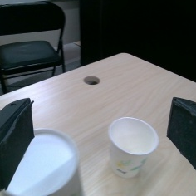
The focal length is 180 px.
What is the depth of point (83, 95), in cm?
47.5
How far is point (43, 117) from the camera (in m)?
0.404
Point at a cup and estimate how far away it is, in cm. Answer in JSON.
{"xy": [131, 146], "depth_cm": 31.3}
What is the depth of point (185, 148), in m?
0.077
